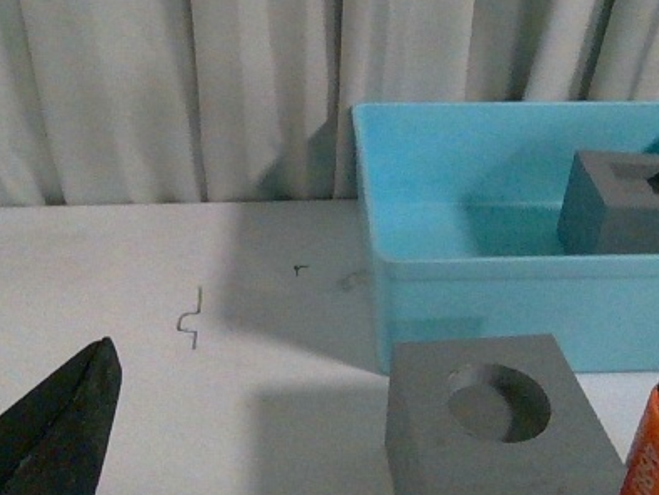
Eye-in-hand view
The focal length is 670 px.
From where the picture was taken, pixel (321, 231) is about 598 millimeters away.
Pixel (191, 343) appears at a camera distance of 480 millimeters.
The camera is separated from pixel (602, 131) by 597 millimeters.
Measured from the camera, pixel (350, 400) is 437 millimeters away.
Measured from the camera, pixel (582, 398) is 332 millimeters away.
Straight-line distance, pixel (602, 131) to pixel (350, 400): 347 millimeters.
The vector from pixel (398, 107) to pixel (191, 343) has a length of 265 millimeters.
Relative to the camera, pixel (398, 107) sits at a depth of 575 millimeters.
